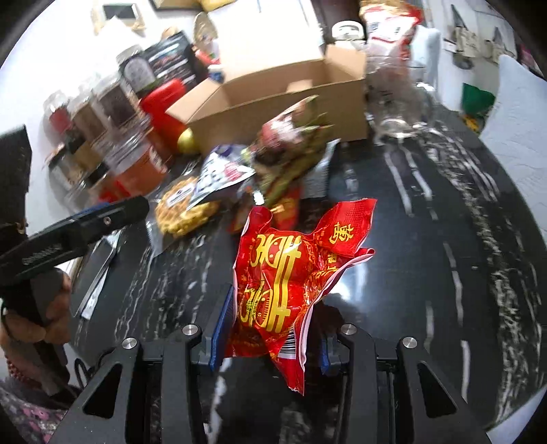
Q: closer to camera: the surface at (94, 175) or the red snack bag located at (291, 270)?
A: red snack bag located at (291, 270)
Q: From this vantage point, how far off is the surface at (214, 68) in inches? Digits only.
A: 13.6
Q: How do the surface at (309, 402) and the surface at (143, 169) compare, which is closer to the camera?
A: surface at (309, 402)
